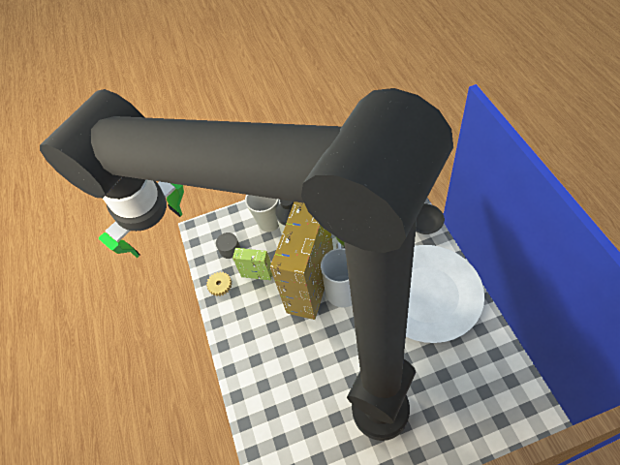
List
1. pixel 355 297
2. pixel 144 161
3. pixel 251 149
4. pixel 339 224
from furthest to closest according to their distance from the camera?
pixel 355 297
pixel 144 161
pixel 251 149
pixel 339 224

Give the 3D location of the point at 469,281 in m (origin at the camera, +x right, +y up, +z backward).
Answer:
(0.335, -0.103, -1.051)

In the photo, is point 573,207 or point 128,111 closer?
point 128,111

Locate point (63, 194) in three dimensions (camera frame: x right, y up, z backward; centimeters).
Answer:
(-128.6, 20.0, -261.0)

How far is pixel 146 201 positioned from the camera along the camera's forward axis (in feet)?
2.07

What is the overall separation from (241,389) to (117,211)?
505 millimetres

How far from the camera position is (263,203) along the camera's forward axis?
3.890 ft

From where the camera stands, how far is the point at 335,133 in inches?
14.20

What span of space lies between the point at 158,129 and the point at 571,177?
2310 mm

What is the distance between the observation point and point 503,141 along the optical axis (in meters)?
1.16

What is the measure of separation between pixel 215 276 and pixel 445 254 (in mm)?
510

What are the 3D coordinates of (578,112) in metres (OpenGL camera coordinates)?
(1.362, 0.606, -2.535)

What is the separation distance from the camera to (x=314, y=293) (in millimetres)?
997

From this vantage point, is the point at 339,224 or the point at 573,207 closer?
the point at 339,224

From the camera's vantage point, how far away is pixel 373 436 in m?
0.89

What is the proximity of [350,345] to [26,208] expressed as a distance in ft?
7.31

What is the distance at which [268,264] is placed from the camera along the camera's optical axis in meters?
1.08

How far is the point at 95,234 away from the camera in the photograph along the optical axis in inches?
96.13

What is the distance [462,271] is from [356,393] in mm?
426

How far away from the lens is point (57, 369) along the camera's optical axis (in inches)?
81.84

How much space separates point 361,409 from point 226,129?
0.56 meters

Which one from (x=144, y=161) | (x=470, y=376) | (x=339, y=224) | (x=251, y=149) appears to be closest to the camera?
(x=339, y=224)

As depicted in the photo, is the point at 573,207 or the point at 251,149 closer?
the point at 251,149
